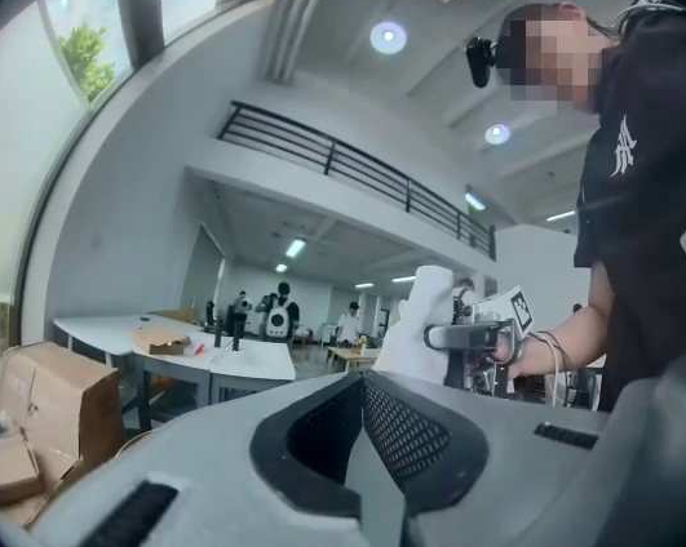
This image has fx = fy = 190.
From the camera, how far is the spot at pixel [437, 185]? Estimated at 380.5 cm.
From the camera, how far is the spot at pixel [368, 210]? Estimated at 273.1 cm.
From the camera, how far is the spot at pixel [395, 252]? Estimated at 415.6 cm.
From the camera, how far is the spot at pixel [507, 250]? Estimated at 420.9 cm.
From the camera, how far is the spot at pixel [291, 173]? Estimated at 230.3 cm.
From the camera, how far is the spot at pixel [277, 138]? Estimated at 244.6 cm.
